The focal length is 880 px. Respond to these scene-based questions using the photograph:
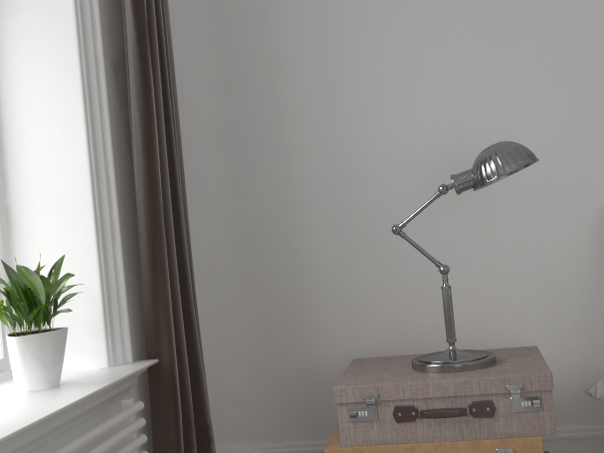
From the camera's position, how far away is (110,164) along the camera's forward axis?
275 centimetres

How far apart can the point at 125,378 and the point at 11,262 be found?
54 cm

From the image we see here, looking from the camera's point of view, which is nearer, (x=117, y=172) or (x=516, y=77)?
(x=117, y=172)

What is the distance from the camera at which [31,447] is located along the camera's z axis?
6.85 feet

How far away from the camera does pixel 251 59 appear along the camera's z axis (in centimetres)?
344

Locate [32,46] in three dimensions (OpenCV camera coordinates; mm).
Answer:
(-831, -555, 2713)

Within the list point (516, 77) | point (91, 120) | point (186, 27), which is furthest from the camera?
point (186, 27)

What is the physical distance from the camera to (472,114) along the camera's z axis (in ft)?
10.8

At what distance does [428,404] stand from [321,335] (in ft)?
2.74

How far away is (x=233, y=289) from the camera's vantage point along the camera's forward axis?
3.47 m

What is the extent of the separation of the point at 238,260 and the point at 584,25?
62.0 inches

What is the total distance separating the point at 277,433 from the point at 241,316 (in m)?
0.48

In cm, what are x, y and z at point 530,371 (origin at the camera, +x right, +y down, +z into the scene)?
(68, 43, 262)

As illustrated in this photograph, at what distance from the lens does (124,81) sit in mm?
2953

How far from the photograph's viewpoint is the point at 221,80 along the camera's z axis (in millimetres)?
3463

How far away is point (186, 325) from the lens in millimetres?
2975

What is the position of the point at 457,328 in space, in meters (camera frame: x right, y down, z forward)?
(0.58, 0.38, 3.32)

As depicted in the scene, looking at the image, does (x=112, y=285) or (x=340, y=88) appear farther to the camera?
(x=340, y=88)

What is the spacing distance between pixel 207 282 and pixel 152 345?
728 millimetres

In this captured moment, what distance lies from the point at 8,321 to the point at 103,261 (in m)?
0.36

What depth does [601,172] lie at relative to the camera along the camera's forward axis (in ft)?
10.6

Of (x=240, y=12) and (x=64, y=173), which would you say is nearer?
(x=64, y=173)

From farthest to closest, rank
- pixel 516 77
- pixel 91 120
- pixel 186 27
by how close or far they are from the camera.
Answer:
pixel 186 27 > pixel 516 77 > pixel 91 120
